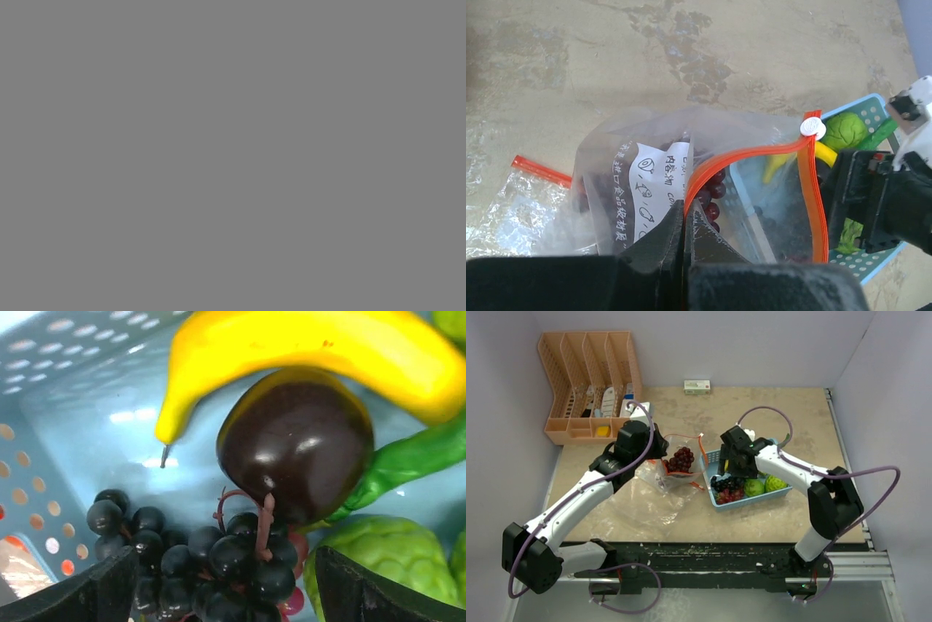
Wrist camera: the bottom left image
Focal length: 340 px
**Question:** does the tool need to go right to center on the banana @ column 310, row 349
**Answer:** Yes.

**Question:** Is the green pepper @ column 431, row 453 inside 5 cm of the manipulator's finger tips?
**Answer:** No.

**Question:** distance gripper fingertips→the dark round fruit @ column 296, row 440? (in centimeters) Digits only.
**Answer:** 5.7

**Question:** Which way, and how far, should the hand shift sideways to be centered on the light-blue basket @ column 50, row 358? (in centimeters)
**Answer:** left 6.8

